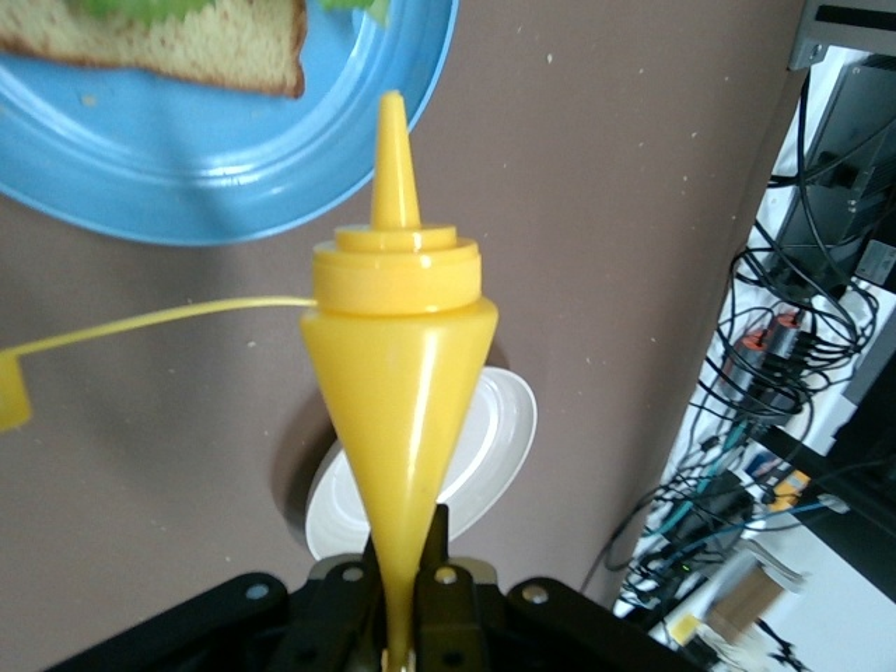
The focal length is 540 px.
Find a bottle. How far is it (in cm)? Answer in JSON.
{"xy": [399, 329], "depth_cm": 11.0}
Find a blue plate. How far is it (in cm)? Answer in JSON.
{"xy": [132, 154], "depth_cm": 20.7}
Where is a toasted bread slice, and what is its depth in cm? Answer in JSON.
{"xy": [234, 42], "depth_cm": 19.3}
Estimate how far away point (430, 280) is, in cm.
11.3
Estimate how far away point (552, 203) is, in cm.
36.3
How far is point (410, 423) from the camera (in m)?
0.116
